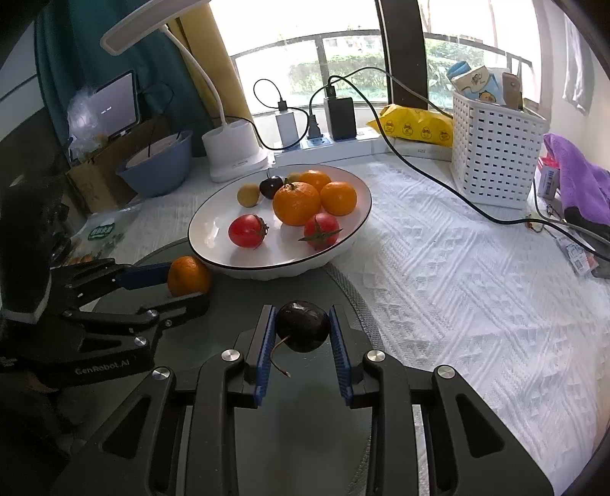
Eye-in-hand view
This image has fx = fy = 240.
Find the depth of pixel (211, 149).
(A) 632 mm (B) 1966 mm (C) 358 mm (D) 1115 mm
(C) 358 mm
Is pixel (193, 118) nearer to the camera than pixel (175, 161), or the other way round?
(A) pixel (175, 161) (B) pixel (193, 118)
(A) pixel (175, 161)
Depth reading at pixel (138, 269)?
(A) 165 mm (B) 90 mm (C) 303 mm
(A) 165 mm
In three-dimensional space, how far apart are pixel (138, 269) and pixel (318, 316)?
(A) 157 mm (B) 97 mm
(A) 157 mm
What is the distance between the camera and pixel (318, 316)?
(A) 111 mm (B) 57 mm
(A) 111 mm
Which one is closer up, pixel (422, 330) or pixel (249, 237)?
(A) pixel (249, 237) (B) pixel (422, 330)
(B) pixel (422, 330)
